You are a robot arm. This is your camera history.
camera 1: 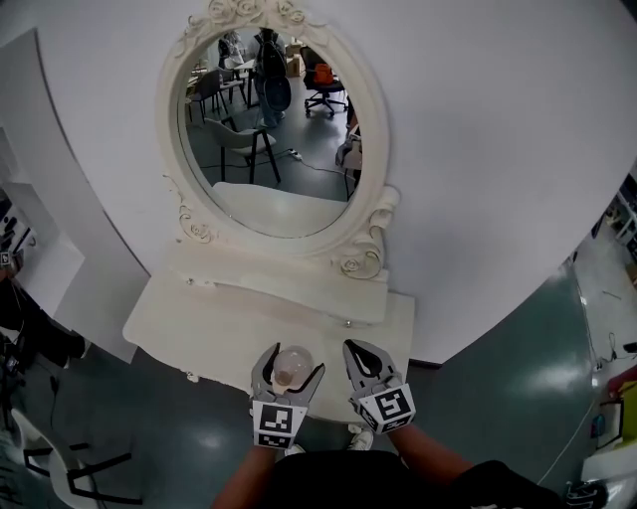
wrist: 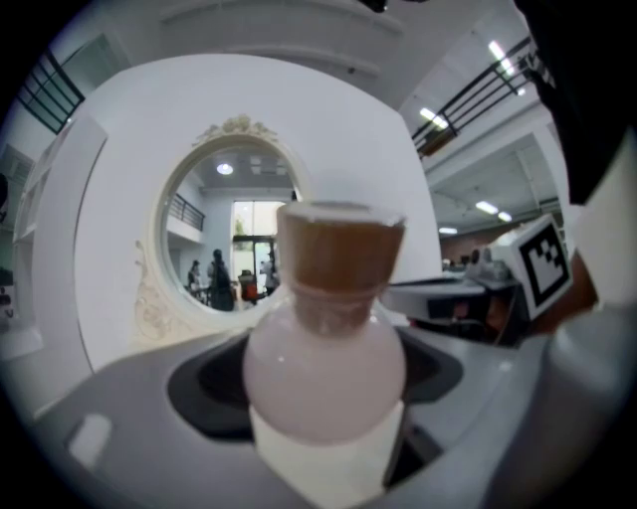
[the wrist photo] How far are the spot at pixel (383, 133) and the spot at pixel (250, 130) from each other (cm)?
Approx. 64.2cm.
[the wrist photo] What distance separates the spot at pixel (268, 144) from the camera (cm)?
Approx. 40.5cm.
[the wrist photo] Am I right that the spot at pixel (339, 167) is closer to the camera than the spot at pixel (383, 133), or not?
Yes.
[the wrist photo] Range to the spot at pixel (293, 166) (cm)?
Approx. 41.5cm.
